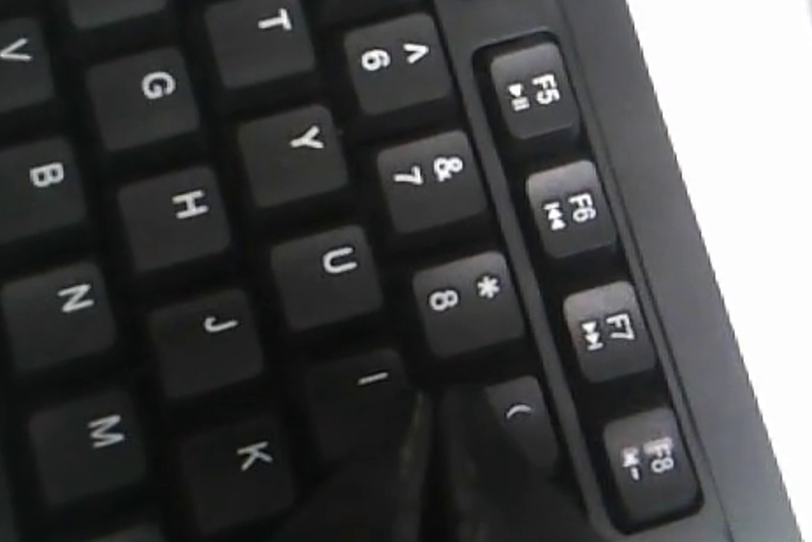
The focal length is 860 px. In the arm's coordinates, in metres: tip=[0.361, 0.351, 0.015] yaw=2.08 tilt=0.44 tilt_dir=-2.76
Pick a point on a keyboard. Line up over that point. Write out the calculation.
Keyboard: pixel (180, 95)
Going straight down, the gripper lands at: (432, 491)
Gap right in the picture ≈ -0.039 m
Gap up in the picture ≈ 0.058 m
Picture right, in the arm's axes = (cos(yaw), sin(yaw)) = (cos(2.08), sin(2.08)) = (-0.487, 0.873)
Picture up, in the arm's axes = (-sin(yaw), cos(yaw)) = (-0.873, -0.487)
Move = gap right × picture right + gap up × picture up = -0.039 × (-0.487, 0.873) + 0.058 × (-0.873, -0.487) = (-0.032, -0.062) m
Target = tip + move = (0.361, 0.351) + (-0.032, -0.062) = (0.329, 0.289) m
Distance to move = √((-0.032)² + (-0.062)²) = 0.070 m
Lined up already (within 0.02 m)? 0.070 ≥ 0.02, so no
